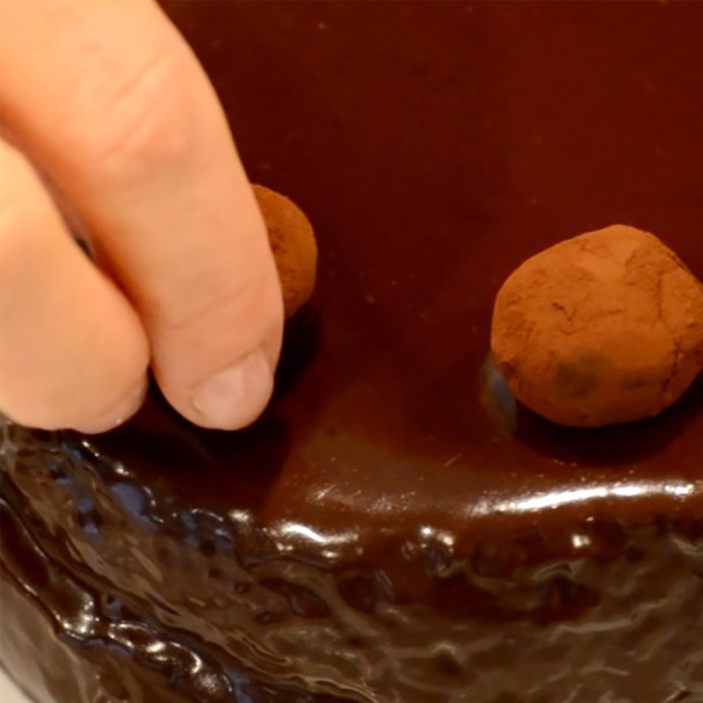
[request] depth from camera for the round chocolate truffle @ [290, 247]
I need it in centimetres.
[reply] 26.7 centimetres
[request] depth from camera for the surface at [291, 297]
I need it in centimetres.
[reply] 26.8 centimetres
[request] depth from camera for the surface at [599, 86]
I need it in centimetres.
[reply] 30.6 centimetres
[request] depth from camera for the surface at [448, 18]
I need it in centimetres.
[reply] 32.0 centimetres
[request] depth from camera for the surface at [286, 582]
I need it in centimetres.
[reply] 26.8 centimetres
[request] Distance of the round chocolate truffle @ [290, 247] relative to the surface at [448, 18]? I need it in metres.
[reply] 0.071 metres
